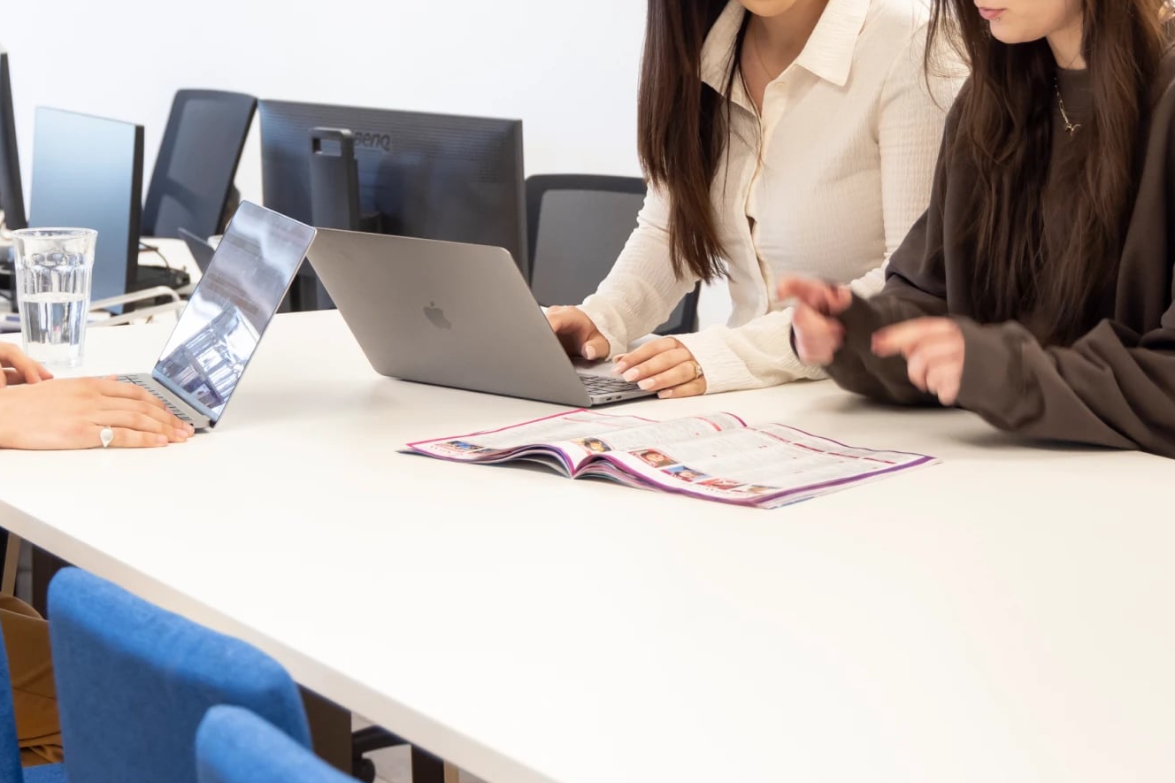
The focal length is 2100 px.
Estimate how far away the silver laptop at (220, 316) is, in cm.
224.2
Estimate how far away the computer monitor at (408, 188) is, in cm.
282.0
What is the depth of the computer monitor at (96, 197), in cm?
354.3
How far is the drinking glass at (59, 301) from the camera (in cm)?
268.6
